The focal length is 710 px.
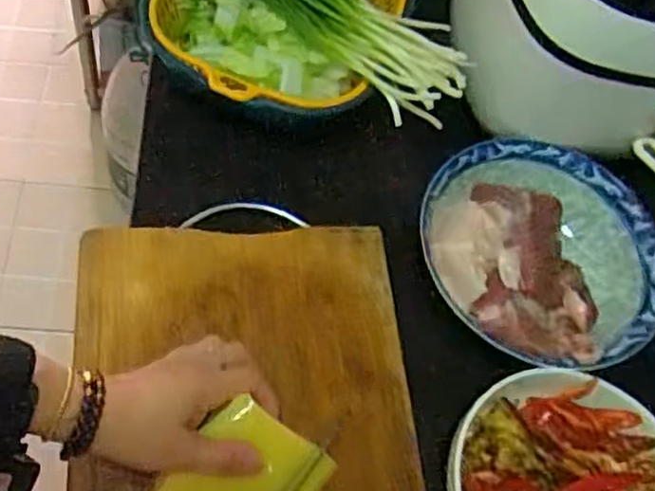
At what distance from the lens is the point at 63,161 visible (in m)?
1.36

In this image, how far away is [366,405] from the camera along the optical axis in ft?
1.72

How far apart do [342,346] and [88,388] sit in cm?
19.8

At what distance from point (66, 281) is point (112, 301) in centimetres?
84.6

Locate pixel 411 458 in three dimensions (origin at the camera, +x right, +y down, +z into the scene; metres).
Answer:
(0.054, 0.146, 0.520)

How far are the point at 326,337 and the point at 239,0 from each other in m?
0.28

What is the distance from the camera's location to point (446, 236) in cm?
55.6

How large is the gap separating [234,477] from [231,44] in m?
0.35

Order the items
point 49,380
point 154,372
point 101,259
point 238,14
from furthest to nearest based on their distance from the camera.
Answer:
point 238,14 → point 101,259 → point 154,372 → point 49,380

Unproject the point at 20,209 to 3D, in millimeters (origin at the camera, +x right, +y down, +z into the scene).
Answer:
(-603, -68, 1308)

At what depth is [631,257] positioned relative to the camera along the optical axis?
59.6 cm

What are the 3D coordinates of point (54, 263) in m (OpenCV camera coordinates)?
(-0.521, 0.037, 1.289)

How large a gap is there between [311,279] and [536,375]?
0.540ft

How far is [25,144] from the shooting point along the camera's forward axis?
1363 millimetres

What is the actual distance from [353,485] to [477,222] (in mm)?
213

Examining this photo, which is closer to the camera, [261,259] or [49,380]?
[49,380]

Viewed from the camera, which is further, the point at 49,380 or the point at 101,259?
the point at 101,259

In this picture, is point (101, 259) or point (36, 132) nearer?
point (101, 259)

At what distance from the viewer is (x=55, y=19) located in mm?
1479

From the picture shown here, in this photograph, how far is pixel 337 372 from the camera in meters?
0.53

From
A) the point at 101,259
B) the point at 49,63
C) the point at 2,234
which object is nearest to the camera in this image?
the point at 101,259

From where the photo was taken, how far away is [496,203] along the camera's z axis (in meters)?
0.58

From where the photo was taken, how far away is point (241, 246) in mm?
546
